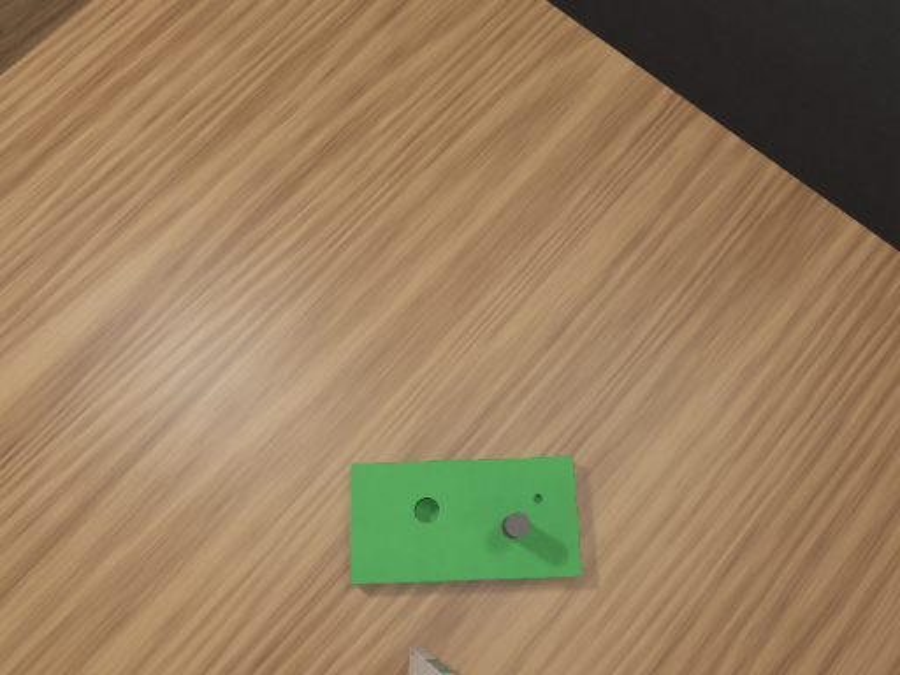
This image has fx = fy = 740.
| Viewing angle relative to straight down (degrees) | 16 degrees |
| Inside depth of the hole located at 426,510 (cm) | 2 centimetres |
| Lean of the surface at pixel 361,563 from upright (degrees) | 90 degrees |
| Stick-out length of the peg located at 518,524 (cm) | 4 centimetres |
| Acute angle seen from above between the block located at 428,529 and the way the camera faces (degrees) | 89 degrees |
